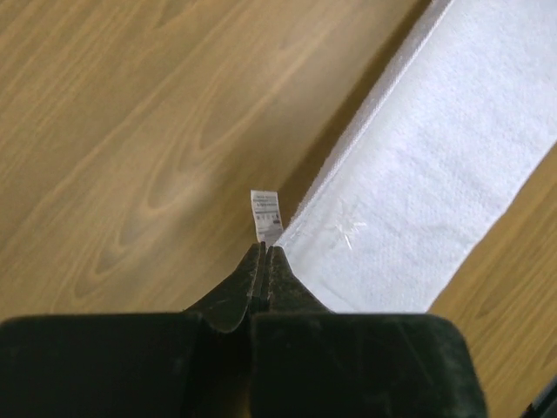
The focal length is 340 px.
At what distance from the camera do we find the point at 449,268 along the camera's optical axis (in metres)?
0.296

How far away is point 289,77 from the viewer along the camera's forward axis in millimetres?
255

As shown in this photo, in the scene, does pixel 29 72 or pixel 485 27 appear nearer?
pixel 29 72

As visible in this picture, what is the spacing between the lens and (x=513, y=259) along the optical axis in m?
0.306

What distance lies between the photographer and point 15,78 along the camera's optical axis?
22.6 cm

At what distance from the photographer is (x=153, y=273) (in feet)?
0.841

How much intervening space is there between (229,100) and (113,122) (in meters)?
0.083

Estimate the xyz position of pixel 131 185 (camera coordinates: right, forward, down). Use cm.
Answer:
(-10.8, 24.6, -2.0)

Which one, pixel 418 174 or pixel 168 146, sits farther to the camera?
pixel 418 174

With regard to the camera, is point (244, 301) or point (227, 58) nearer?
point (244, 301)

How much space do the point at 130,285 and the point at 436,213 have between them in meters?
0.252

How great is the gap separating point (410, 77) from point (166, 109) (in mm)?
188

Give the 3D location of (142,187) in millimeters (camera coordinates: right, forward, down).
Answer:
(-101, 248, -19)

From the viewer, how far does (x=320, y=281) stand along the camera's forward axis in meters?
0.274

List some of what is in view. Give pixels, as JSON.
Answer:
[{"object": "small label", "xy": [265, 215]}]

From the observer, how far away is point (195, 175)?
0.253m

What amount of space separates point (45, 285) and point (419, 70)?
32.6cm

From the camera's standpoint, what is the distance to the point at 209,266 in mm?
262
